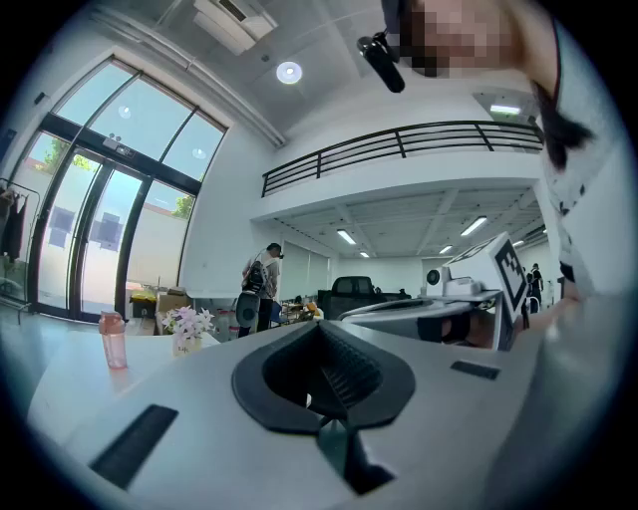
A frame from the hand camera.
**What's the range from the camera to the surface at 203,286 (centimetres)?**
It's about 219.0 centimetres away.

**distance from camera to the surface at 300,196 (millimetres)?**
Estimated at 2469 millimetres.

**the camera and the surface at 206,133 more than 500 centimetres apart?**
no

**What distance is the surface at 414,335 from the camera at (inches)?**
I'd estimate 3.3 inches.

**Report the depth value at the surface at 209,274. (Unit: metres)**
The surface at 209,274 sits about 2.299 metres away.

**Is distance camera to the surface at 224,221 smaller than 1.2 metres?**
no

